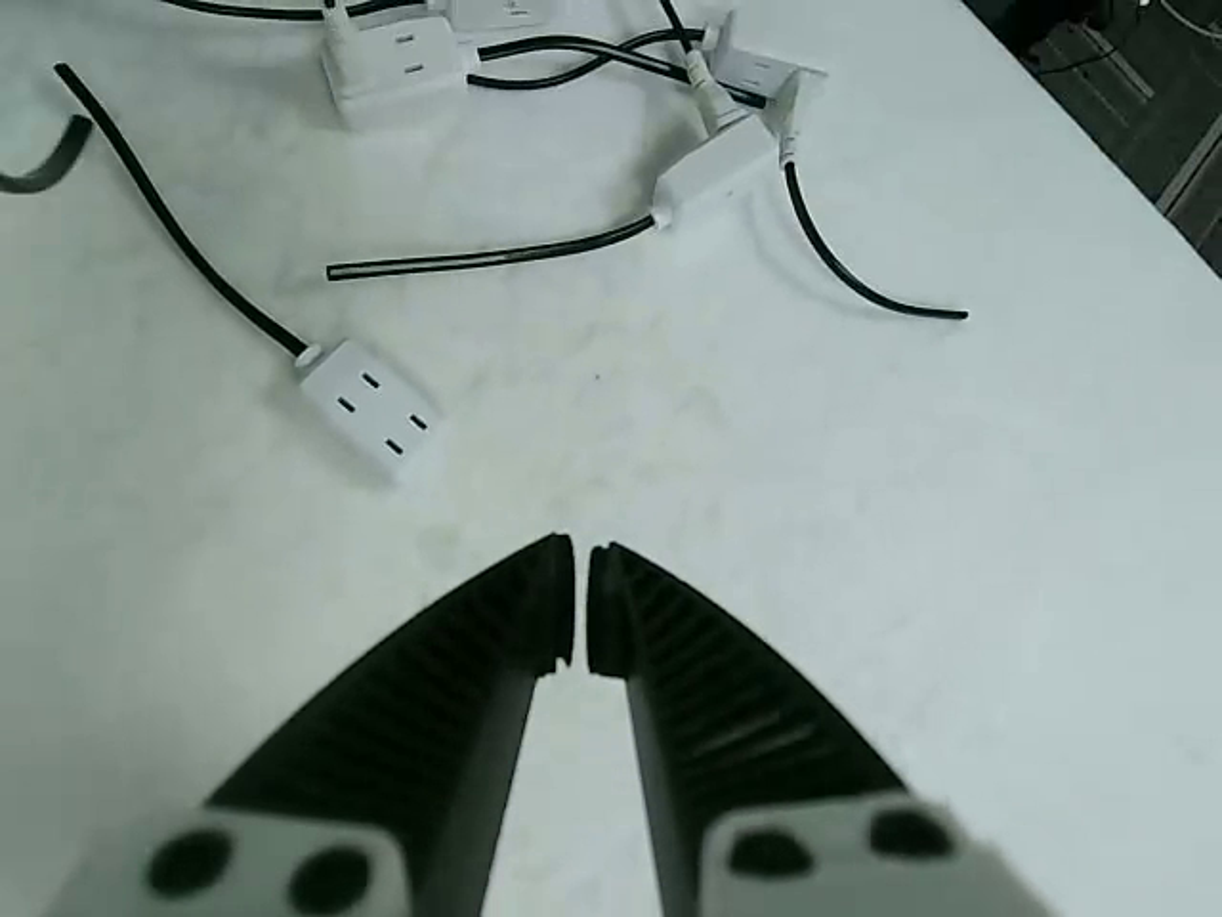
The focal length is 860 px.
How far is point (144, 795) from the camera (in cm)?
27.3
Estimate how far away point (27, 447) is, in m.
0.282
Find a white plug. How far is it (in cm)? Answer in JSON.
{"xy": [371, 405], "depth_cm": 29.8}
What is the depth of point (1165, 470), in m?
0.418
